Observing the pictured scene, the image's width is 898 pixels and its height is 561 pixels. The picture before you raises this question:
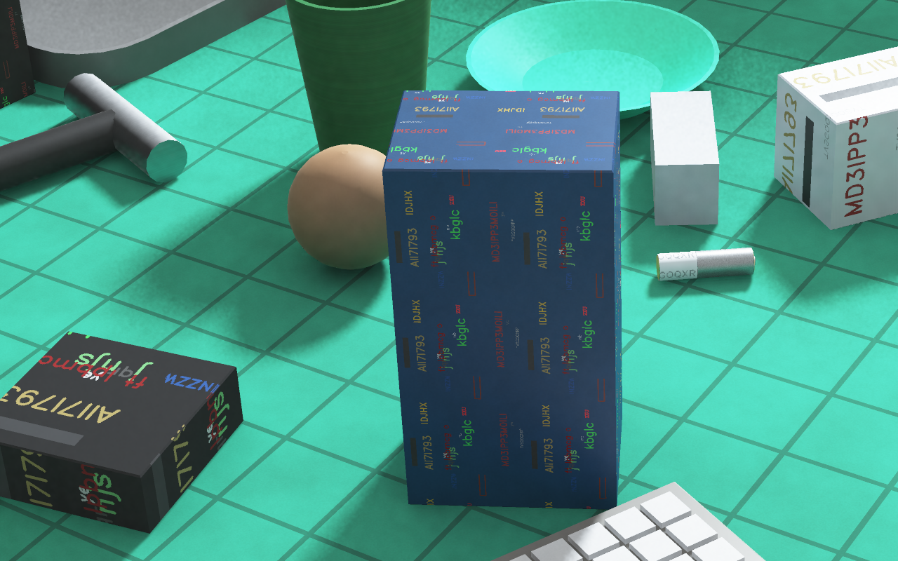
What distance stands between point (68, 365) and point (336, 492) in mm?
148

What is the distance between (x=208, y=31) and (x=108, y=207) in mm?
210

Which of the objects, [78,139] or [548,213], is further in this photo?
[78,139]

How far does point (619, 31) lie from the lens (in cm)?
132.5

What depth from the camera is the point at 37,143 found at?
121.1 cm

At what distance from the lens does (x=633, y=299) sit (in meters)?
1.085

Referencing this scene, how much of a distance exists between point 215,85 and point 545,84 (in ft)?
0.685

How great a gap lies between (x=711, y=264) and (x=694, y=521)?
219mm

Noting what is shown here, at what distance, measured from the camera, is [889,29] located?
133.2 cm

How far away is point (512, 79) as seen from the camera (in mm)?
1285

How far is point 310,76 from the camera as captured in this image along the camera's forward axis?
117.7 centimetres

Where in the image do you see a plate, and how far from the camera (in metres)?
[595,51], 1.319 metres

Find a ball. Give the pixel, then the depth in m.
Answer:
(341, 207), 1.080 m

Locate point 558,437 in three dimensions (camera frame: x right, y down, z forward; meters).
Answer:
(0.048, 0.070, 0.921)

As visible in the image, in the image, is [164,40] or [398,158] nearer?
[398,158]

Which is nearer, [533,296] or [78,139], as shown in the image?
[533,296]

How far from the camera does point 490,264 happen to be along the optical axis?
2.872 feet

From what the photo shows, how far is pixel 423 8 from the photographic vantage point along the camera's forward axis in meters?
1.158

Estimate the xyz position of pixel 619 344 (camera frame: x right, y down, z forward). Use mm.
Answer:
(77, 29, 940)
